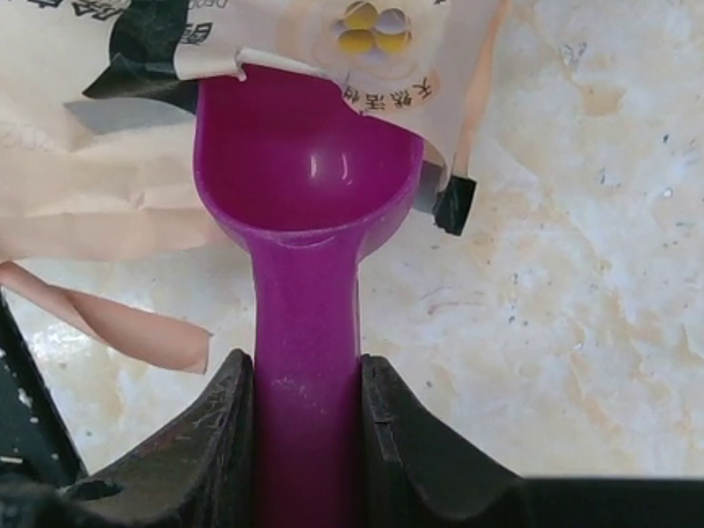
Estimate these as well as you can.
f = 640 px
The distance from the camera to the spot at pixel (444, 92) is 151 millimetres.
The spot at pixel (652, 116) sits 295 millimetres from the camera.
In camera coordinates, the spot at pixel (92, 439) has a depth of 291 millimetres.
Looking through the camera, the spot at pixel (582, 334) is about 318 millimetres away.
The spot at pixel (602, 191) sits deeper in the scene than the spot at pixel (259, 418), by 176 millimetres.
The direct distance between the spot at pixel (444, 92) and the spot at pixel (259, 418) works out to 85 millimetres.
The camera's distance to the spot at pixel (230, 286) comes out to 283 millimetres.
